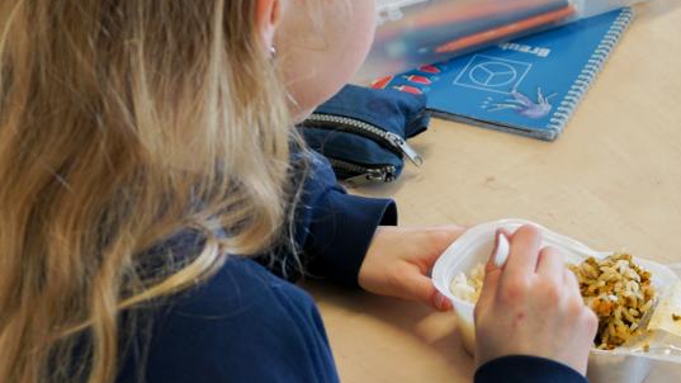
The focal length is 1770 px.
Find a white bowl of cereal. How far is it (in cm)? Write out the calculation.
Location: (595, 289)
Edges: (444, 251), (643, 329)
Size in pixels = √((643 - 444)² + (329 - 251)²) = 214 px
True size ≈ 12.7 cm
Distance = focal length · true size / size in pixels = 1770 · 12.7 / 214 = 105.0 cm
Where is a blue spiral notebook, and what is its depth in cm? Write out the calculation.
Location: (519, 77)
Edges: (377, 83), (629, 24)
Size in pixels = √((629 - 377)² + (83 - 24)²) = 259 px
True size ≈ 18.8 cm
Distance = focal length · true size / size in pixels = 1770 · 18.8 / 259 = 128.5 cm
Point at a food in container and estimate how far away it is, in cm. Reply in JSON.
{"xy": [676, 316], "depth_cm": 105.4}
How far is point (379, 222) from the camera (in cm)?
113.3
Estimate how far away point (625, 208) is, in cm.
116.2
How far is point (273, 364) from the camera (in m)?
0.89
